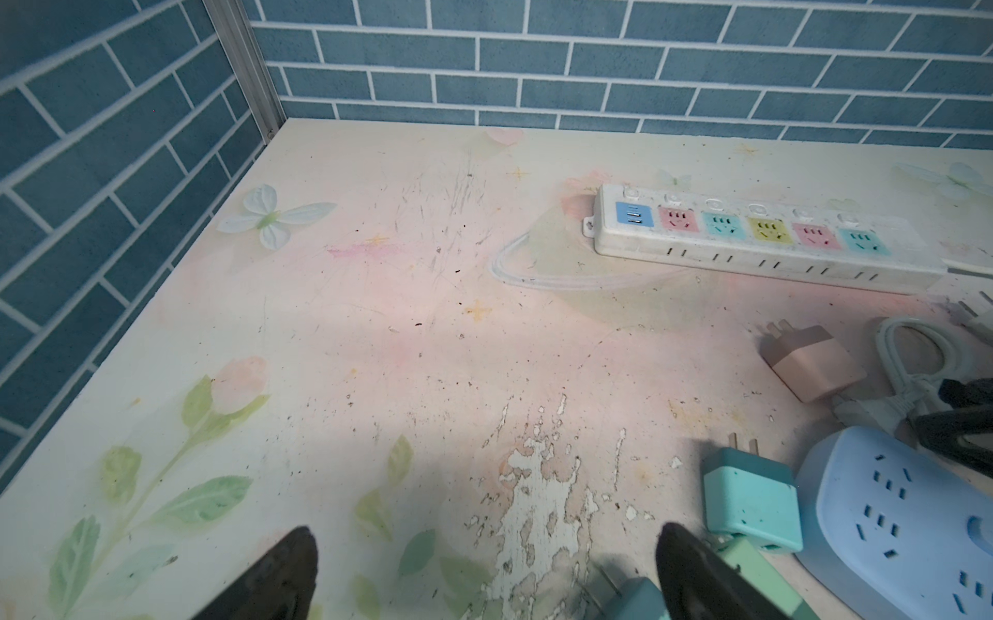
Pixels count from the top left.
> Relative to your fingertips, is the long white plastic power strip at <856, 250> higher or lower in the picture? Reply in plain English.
The long white plastic power strip at <856, 250> is higher in the picture.
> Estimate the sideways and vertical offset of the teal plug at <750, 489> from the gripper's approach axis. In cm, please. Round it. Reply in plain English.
Move 15 centimetres right and 8 centimetres down.
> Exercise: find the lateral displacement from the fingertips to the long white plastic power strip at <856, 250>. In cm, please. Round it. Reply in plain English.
Close to 33 centimetres right.
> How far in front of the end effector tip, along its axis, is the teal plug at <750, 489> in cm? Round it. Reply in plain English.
Estimated 8 centimetres.
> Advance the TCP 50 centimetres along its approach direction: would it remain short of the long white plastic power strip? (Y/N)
N.
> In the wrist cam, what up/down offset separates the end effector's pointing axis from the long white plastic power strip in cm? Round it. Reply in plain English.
1 centimetre up in the tool frame.
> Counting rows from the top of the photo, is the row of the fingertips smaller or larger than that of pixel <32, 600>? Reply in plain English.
The row number is smaller for the fingertips.
